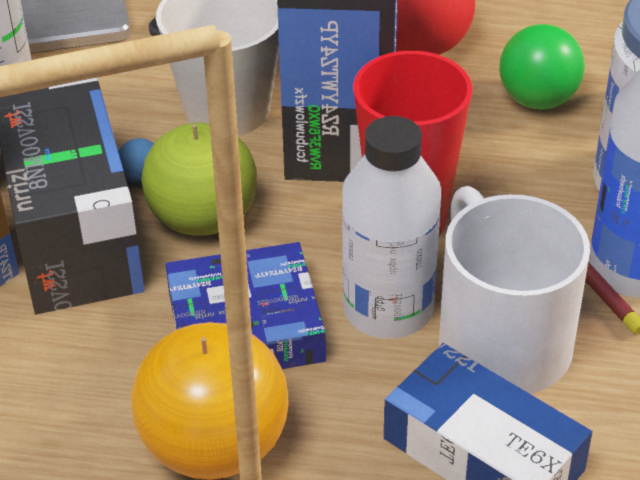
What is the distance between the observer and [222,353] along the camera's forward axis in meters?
0.728

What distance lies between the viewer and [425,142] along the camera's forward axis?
0.817 meters

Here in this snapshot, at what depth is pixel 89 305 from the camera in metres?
0.855

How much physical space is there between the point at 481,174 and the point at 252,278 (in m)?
0.187

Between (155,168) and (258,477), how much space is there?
1.135 ft

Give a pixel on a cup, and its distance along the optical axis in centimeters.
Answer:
[246,58], 90.9 centimeters

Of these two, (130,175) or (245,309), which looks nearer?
(245,309)

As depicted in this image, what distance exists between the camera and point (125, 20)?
1.039 m

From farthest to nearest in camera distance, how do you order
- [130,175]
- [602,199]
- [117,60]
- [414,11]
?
[414,11], [130,175], [602,199], [117,60]

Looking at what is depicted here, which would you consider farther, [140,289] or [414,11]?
[414,11]

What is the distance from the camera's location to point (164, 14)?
3.071 ft

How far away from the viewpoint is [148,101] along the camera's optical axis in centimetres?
99.2

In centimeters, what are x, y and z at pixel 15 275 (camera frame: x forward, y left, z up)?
(87.2, 18.4, -2.1)

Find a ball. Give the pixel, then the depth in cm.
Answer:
(542, 66), 93.9 cm

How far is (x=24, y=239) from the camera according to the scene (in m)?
0.807

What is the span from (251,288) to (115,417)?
0.106 meters

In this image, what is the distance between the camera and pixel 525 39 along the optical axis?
94.8cm

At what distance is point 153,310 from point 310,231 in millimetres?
113

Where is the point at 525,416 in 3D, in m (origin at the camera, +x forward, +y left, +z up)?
(0.747, -0.106, -0.091)
